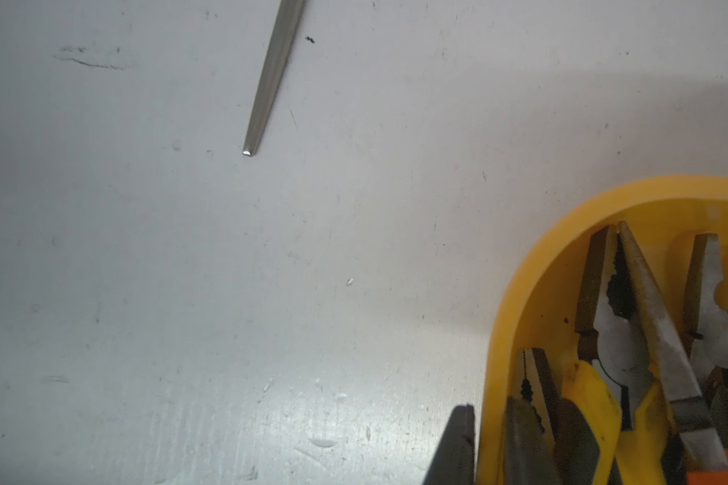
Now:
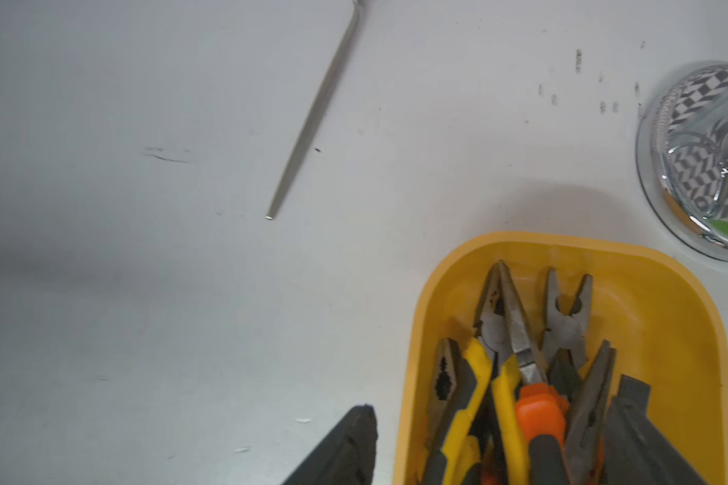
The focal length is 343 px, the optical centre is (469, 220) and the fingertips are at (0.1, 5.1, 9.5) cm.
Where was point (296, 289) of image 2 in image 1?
[297, 260]
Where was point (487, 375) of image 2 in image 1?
[615, 434]
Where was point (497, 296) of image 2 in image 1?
[620, 285]
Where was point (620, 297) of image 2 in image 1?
out of view
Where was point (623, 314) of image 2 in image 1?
out of view
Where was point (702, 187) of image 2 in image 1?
out of view
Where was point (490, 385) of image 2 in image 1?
[618, 450]
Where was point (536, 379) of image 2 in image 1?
[719, 458]
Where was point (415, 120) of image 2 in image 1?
out of view
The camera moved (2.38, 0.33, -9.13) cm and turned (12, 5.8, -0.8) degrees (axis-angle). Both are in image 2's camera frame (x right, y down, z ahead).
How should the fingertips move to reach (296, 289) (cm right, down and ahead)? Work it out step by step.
In image 1: (297, 260)
Lens distortion: small
Corrected for the turn = (297, 260) rotated by (-12, -5.8, 0.8) degrees = (240, 338)
Parallax in x = 240 - 296 = -56 px
Pixels from centre = 240 - 469 = -229 px
Depth = (focal length * move right - pixels from centre * move ahead) / parallax = (343 * 2.38 - (-229) * (-9.13)) / (-56) = (816.34 - 2090.77) / (-56) = -1274.43 / (-56) = 22.8 cm
Right of the camera: about -11.7 cm
Down from the camera: about 4.3 cm
From the fingertips = (right, down, depth) - fingertips = (-11.7, 4.3, 22.8) - (0.1, 5.1, 9.5) = (-11.8, -0.8, 13.3) cm
Would closing now pinch that exact spot? no
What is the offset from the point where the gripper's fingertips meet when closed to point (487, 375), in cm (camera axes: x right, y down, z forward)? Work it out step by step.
In image 1: (615, 434)
Lens distortion: small
Corrected for the turn = (615, 434) rotated by (-12, -5.8, 0.8) degrees = (593, 541)
Parallax in y = 541 - 375 = 166 px
Pixels from centre = 541 - 220 = 321 px
Depth = (focal length * move down - pixels from centre * move ahead) / parallax = (343 * 0.33 - 321 * (-9.13)) / 166 = (113.19 - (-2930.73)) / 166 = 3043.92 / 166 = 18.3 cm
Right of the camera: about 1.0 cm
Down from the camera: about 7.7 cm
From the fingertips = (right, down, depth) - fingertips = (1.0, 7.7, 18.3) - (0.1, 5.1, 9.5) = (0.9, 2.6, 8.8) cm
Would closing now pinch that exact spot? no
